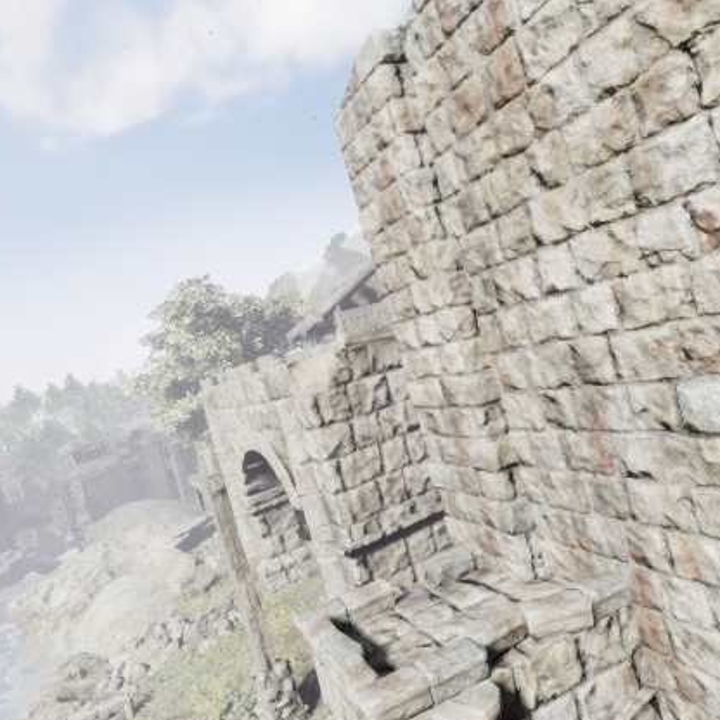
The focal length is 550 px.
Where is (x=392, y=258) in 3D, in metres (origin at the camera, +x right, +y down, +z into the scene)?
(0.36, -1.14, 6.58)

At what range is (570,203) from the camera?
4.62m

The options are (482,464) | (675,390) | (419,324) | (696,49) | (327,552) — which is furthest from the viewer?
(327,552)

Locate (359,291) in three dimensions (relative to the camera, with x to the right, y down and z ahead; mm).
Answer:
(-71, -3382, 29077)

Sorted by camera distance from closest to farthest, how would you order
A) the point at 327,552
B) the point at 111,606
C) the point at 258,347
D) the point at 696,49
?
1. the point at 696,49
2. the point at 327,552
3. the point at 111,606
4. the point at 258,347

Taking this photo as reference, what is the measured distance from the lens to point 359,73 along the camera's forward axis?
6.19 meters

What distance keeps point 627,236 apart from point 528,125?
1.30 meters

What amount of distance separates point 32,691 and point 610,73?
25745 mm

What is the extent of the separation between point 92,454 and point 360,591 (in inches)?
2856

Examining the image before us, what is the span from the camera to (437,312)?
6.06 metres

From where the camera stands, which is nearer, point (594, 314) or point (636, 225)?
point (636, 225)

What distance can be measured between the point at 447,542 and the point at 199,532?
64.0ft

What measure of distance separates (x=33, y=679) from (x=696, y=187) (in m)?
25.9

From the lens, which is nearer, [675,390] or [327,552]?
[675,390]

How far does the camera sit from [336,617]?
5.76 meters

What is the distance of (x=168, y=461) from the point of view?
50881 mm

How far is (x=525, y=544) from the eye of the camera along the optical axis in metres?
5.88

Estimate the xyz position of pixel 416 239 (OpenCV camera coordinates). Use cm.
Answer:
(59, -124, 606)

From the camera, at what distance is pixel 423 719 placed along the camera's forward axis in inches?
163

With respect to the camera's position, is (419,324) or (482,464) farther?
(419,324)

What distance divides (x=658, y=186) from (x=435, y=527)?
8188 millimetres

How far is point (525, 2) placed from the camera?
4.58 metres

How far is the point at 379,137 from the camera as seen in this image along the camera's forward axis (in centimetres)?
618
